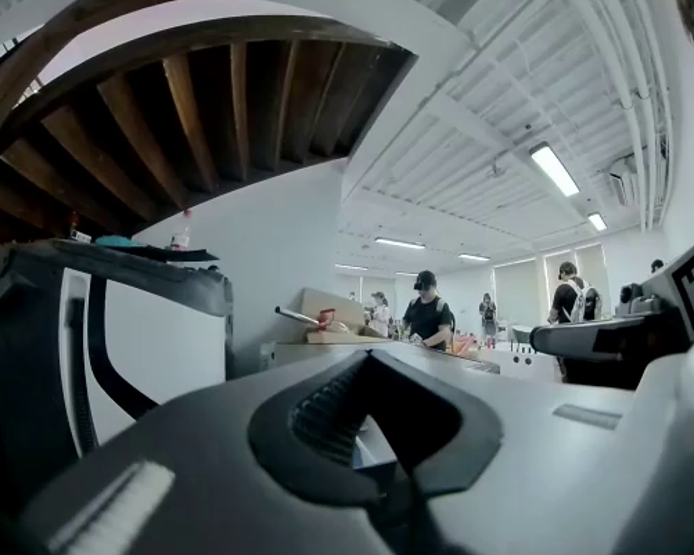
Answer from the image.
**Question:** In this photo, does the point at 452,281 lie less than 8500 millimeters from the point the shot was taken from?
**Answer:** Yep

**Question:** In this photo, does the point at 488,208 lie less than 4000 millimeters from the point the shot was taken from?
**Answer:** Yep

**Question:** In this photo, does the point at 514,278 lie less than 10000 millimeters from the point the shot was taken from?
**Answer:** Yep

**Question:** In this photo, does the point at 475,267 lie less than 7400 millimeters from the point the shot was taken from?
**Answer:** Yep

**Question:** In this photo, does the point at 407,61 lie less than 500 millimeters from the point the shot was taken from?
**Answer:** Nope

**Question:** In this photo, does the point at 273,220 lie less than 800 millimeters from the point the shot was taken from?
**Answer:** Nope

